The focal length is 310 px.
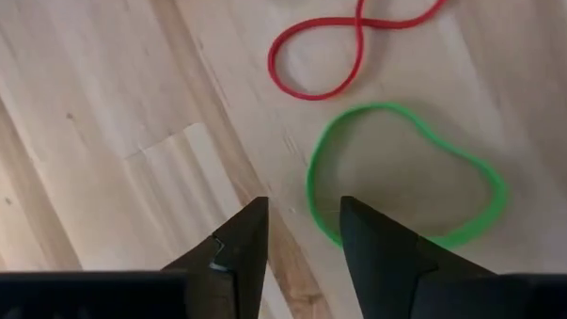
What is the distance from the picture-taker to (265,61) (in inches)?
4.22

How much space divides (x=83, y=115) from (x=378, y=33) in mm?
120

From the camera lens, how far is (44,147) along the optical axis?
133 mm

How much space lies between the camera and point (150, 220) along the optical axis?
0.125m

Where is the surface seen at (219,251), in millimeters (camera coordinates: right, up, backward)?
(-14, -20, -66)

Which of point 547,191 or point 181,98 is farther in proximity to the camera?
point 181,98

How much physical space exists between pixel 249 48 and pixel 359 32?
0.038 meters

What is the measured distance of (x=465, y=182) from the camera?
9.7cm

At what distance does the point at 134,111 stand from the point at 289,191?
0.228ft

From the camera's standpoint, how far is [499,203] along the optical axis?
0.315 ft

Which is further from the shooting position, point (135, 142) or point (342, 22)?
point (135, 142)

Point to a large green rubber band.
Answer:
[310,180]

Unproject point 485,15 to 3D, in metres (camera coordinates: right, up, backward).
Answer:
(0.061, 0.043, -0.091)

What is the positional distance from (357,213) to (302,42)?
0.194 feet

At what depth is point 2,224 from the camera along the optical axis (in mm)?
144

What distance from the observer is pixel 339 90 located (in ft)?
0.334

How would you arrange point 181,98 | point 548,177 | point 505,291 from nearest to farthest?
point 505,291
point 548,177
point 181,98

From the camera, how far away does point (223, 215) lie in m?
0.118
